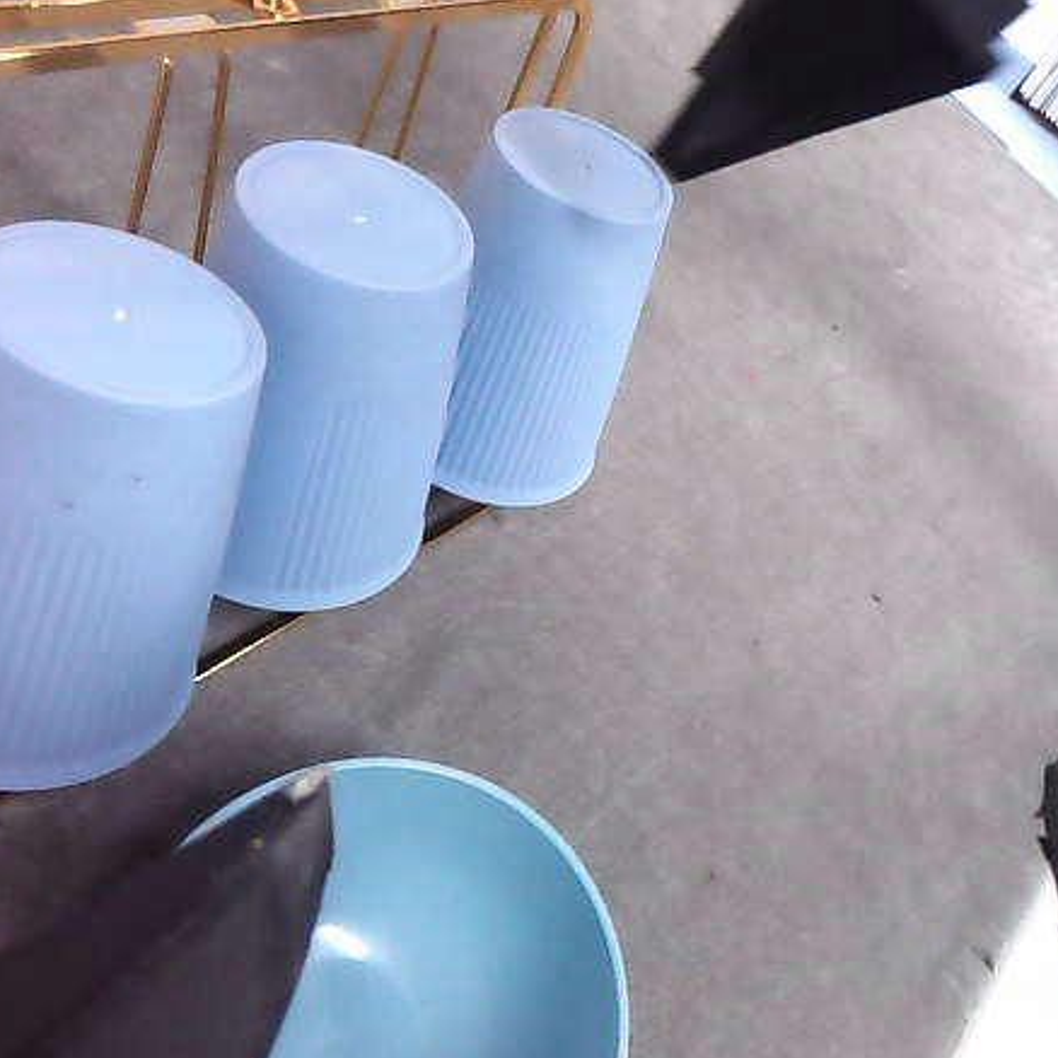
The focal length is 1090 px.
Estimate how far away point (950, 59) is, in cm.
25.4
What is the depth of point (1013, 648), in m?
0.54
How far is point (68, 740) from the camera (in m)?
0.25
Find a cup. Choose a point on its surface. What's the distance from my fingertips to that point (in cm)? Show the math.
Where the fingertips would meet: pixel (698, 800), depth ≈ 12.3 cm
Cup: pixel (346, 247), depth ≈ 25.7 cm
Forward = object depth − fingertip depth = 25.7 − 12.3 = 13.4 cm
Right of the fingertips ≈ -8.1 cm
Down from the fingertips ≈ -9.7 cm
Straight-line distance = √(forward² + right² + down²) = √(13.4² + (-8.1)² + (-9.7)²) = 18.4 cm
